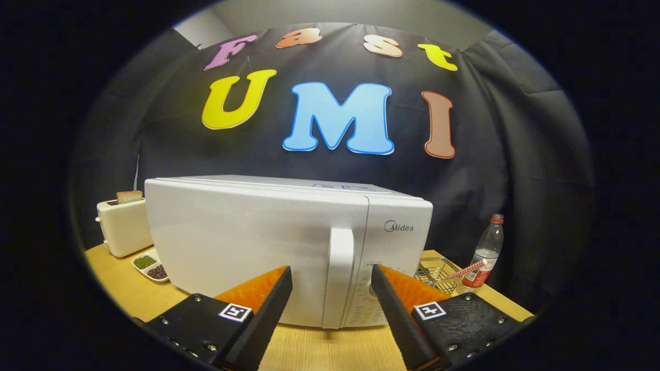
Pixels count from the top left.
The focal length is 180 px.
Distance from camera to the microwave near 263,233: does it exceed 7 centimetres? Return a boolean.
true
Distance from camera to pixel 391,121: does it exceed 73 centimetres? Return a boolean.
false
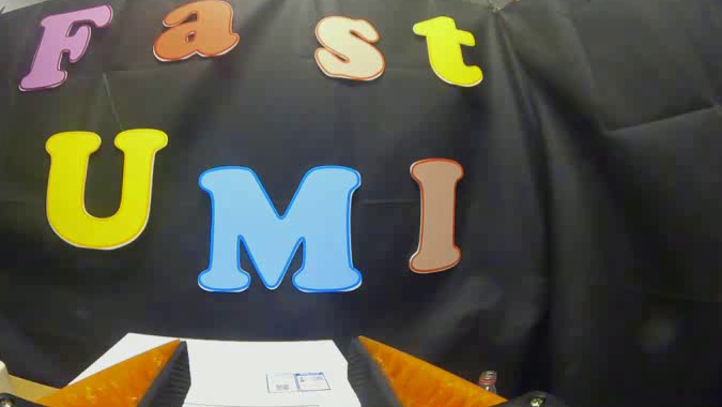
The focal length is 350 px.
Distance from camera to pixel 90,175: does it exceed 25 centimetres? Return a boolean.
true
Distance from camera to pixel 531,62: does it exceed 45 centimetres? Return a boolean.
true
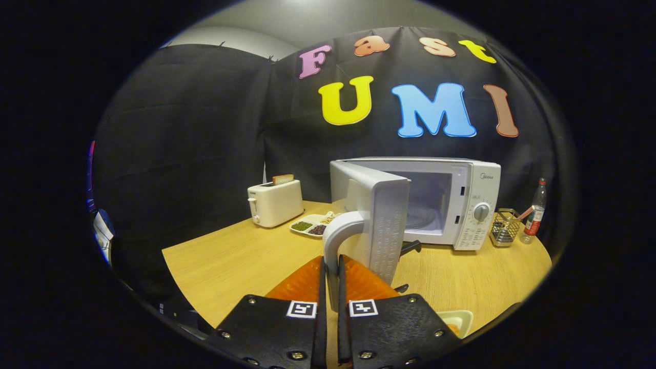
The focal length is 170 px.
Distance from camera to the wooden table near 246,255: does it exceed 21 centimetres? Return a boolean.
true
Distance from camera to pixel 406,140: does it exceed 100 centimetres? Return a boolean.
false
